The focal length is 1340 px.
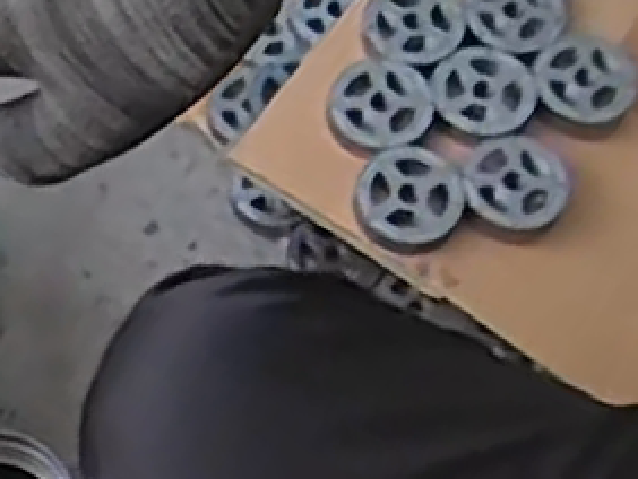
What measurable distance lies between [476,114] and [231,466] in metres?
0.567

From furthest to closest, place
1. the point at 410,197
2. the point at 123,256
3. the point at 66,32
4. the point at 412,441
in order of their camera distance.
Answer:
the point at 123,256 → the point at 410,197 → the point at 412,441 → the point at 66,32

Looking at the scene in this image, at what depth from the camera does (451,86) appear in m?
1.042

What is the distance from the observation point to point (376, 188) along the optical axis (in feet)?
3.294

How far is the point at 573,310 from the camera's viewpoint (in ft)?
3.474

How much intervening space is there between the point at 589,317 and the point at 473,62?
8.64 inches

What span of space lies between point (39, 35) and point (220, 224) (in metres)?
0.779

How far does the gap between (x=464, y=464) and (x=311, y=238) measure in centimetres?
58.5

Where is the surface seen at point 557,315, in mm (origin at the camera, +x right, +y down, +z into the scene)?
(186, 60, 1054)

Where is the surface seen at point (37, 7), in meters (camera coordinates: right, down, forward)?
(-0.074, -0.061, 0.353)

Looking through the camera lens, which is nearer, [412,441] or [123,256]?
[412,441]

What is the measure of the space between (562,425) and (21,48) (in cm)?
30.9

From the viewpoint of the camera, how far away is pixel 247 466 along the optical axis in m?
0.526

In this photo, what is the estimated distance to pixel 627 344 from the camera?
1.082 m

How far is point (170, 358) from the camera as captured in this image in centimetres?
52.4

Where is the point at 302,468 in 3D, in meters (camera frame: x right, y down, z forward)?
(-0.007, 0.091, 0.527)

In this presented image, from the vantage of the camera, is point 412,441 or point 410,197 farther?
point 410,197

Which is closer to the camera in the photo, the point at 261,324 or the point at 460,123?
the point at 261,324

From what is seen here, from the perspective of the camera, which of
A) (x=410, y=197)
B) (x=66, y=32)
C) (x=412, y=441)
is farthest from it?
(x=410, y=197)

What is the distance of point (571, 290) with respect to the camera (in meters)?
1.059

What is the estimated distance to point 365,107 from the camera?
1.031 m

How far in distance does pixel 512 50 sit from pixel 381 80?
4.13 inches

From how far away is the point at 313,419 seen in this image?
525 millimetres
